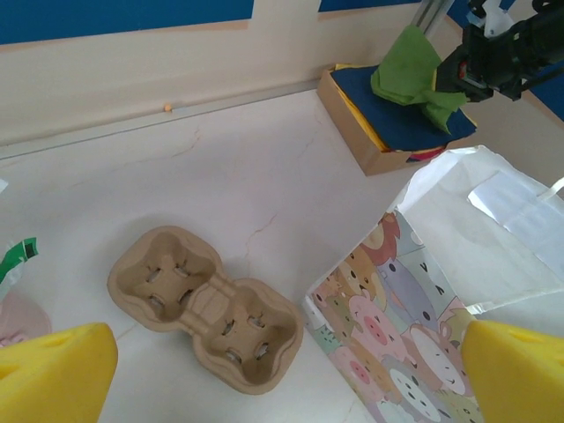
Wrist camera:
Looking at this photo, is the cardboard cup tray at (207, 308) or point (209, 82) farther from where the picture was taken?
Point (209, 82)
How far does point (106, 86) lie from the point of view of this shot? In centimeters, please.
About 49.0cm
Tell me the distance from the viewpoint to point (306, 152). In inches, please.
About 22.9in
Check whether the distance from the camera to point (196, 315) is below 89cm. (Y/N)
Y
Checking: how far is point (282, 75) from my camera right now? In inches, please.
About 25.7in
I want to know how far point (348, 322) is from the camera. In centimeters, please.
About 32.6cm
